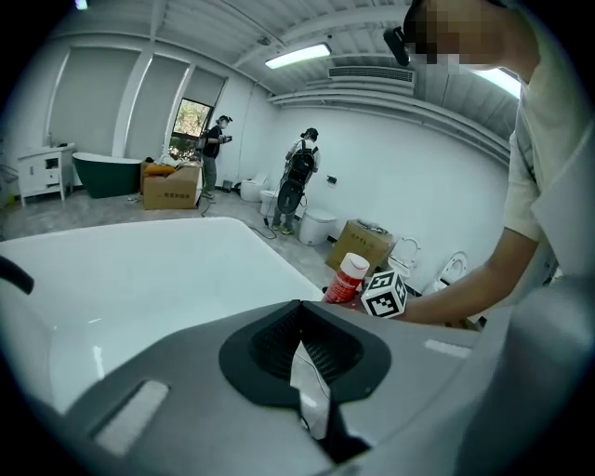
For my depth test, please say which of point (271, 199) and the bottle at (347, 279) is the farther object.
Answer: point (271, 199)
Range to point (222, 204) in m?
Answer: 2.24 meters
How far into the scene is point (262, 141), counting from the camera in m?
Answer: 2.83 meters
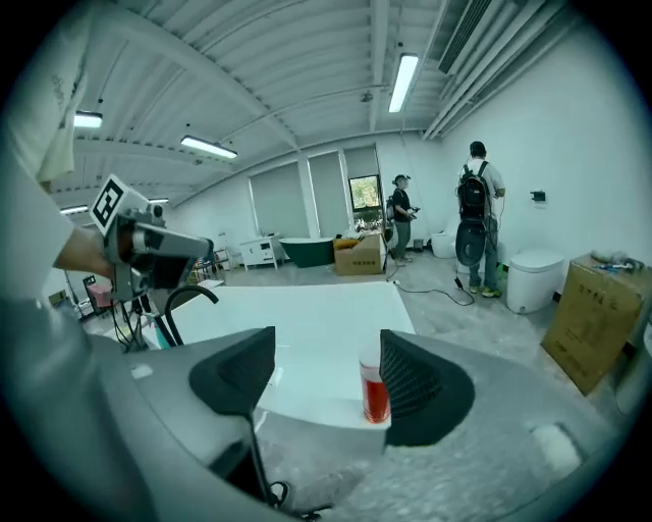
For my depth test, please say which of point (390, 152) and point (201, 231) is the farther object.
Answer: point (201, 231)
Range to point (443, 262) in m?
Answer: 2.14 meters
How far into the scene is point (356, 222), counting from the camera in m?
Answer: 3.32 meters
